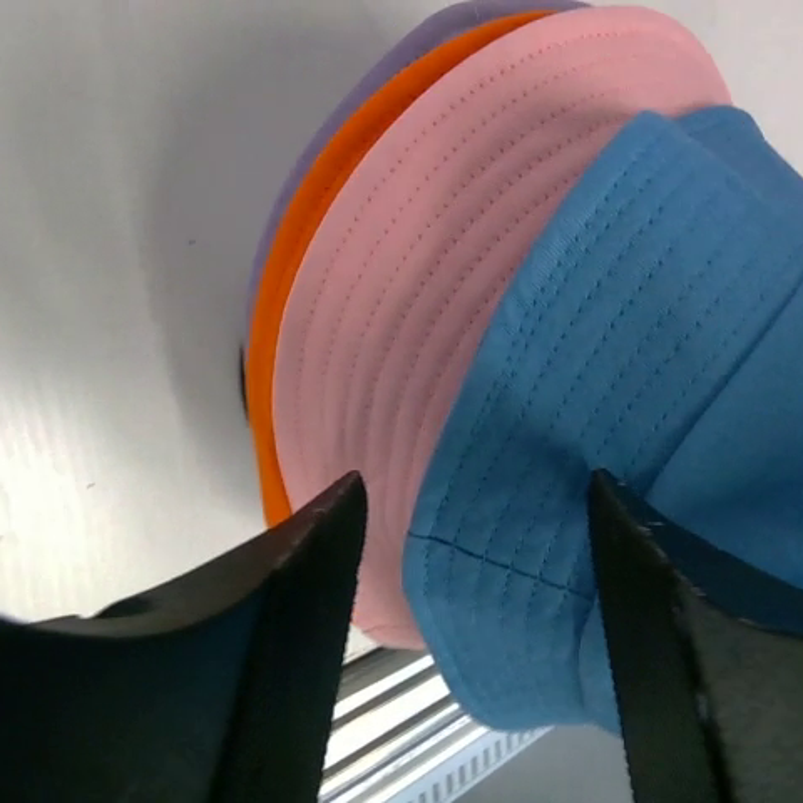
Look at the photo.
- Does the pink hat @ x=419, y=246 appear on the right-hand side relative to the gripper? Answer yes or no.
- No
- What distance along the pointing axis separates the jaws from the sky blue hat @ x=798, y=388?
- Approx. 1.5 cm
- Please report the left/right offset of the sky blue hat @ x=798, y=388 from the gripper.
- 7.4 cm right
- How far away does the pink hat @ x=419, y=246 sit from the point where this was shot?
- Approx. 16.7 cm
